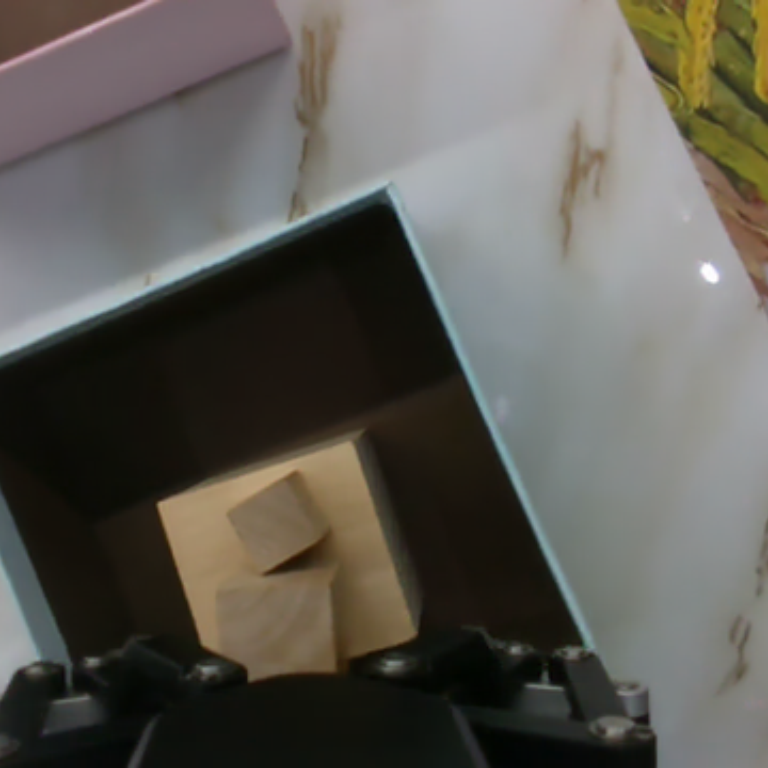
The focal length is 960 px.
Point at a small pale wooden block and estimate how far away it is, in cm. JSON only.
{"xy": [276, 609], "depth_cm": 24.7}
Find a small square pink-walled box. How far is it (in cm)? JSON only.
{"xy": [1, 86], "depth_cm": 27.7}
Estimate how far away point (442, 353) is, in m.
0.32
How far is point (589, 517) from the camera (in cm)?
32.1
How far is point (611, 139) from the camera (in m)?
0.32
